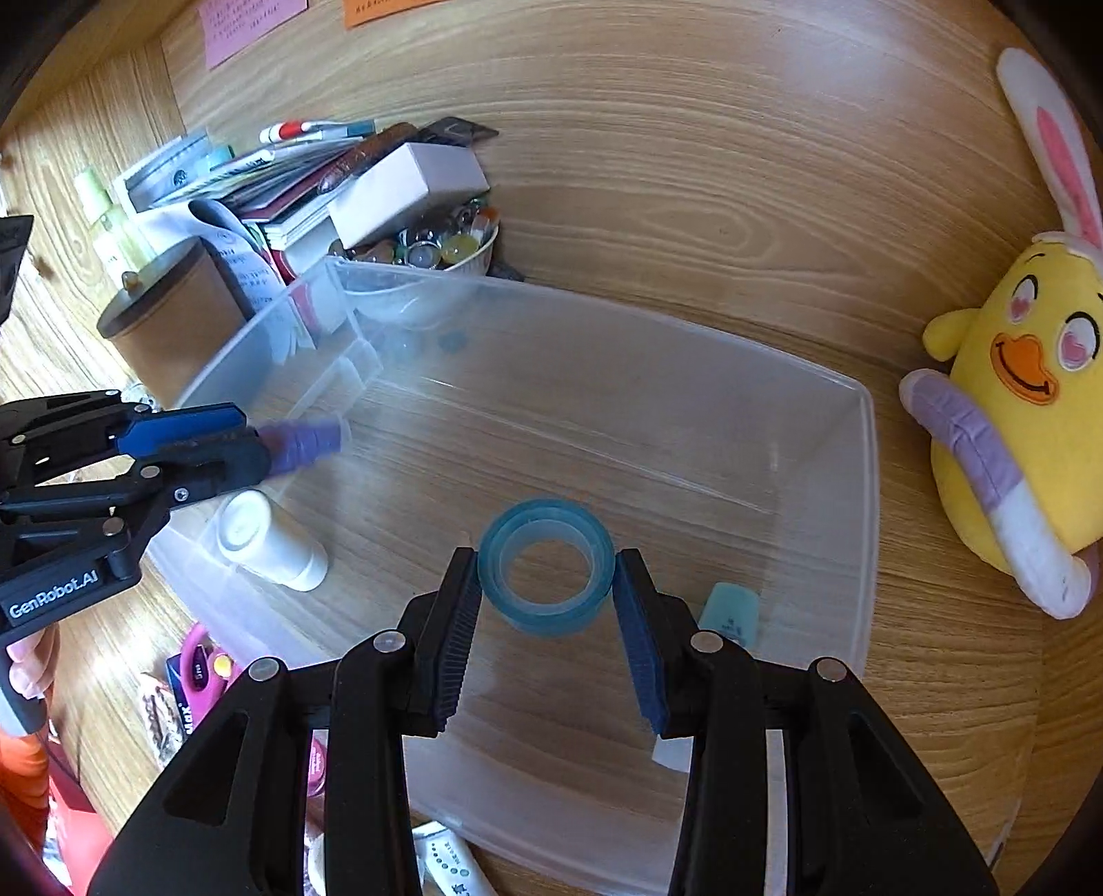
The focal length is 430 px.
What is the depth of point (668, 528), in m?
0.17
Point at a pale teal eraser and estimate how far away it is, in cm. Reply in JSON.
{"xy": [729, 611], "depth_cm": 13.9}
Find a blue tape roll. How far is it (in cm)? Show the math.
Pixel: (526, 524)
Endpoints: (546, 499), (546, 635)
Size in the image = 635 - 499 = 136 px
Actual size ≈ 3.9 cm
Depth = focal length · actual size / size in the image = 430 · 3.9 / 136 = 12.3 cm
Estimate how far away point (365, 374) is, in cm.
23.2
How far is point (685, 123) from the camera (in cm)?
16.6
